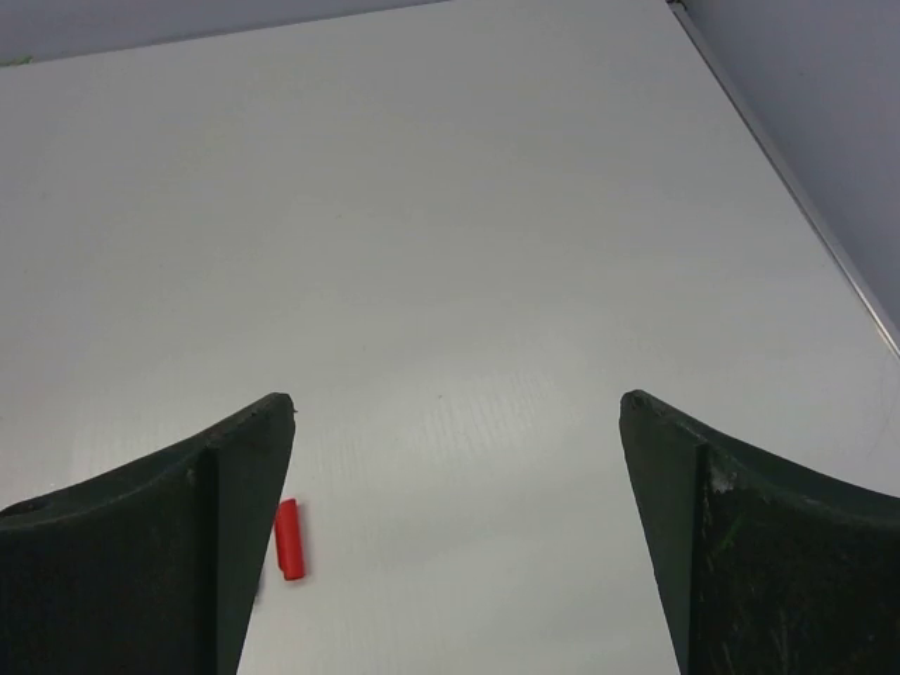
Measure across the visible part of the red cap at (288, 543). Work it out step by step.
True span ≈ 4.1 cm
Edge pixels: (284, 501), (292, 579)
Apparent span = √((292 − 284)² + (579 − 501)²) = 78 px
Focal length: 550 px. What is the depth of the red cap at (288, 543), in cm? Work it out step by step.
Depth = focal length × true span ÷ apparent span = 550 × 4.1 ÷ 78 = 28.9 cm
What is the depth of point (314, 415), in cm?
33.9
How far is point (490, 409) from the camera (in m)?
0.340
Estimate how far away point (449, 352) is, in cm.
35.8
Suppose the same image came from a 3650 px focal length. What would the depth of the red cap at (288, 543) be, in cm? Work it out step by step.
Depth = focal length × true span ÷ apparent span = 3650 × 4.1 ÷ 78 = 191.9 cm
